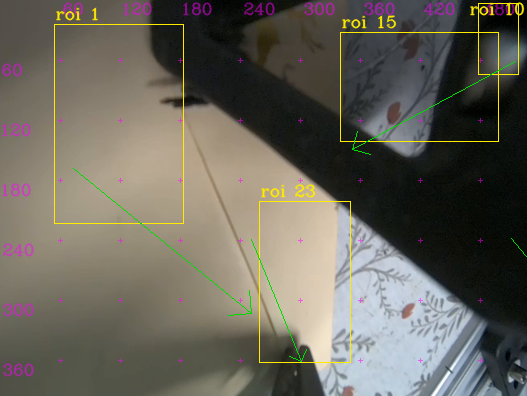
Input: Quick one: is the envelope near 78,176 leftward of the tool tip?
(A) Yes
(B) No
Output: (A) Yes
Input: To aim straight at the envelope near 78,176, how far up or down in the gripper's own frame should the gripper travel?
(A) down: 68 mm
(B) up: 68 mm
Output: (B) up: 68 mm
